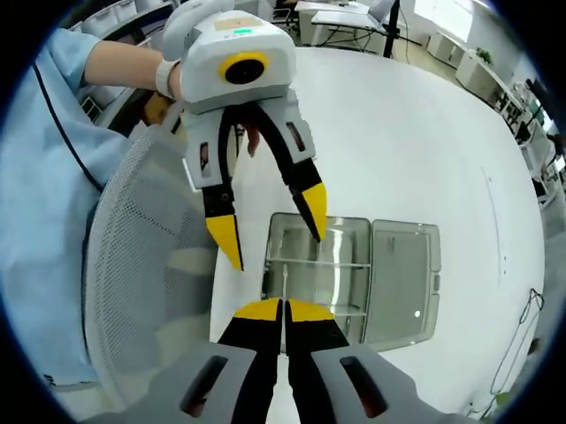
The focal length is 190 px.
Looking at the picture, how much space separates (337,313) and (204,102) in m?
0.258

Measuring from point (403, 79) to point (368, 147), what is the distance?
35.6 cm

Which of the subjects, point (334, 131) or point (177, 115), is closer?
point (334, 131)

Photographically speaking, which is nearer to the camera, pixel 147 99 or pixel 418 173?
pixel 418 173

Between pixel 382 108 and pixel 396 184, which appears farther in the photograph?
pixel 382 108

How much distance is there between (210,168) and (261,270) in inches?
6.25

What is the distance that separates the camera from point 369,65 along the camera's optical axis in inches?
14.90

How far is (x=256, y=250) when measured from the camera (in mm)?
248

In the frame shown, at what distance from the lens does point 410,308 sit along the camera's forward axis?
178mm

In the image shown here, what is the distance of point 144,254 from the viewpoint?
0.658 feet

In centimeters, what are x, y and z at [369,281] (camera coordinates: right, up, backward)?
(9.3, -7.1, -18.0)

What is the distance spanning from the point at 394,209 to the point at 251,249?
0.710 feet

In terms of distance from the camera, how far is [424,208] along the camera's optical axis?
0.239 m

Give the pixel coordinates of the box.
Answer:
[271, 292]

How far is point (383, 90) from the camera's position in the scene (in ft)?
1.095

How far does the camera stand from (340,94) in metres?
0.332

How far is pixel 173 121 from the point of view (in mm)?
1342

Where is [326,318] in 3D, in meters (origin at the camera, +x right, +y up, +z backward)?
(0.021, -0.051, -0.081)
